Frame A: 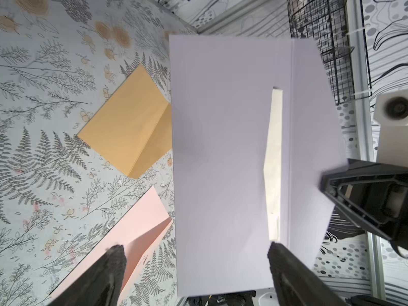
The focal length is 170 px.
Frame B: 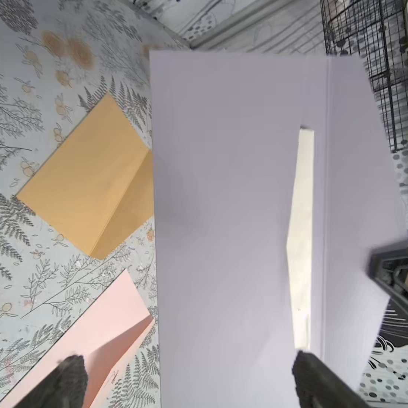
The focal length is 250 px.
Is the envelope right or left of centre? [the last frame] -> left
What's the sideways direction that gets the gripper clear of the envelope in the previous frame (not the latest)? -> right
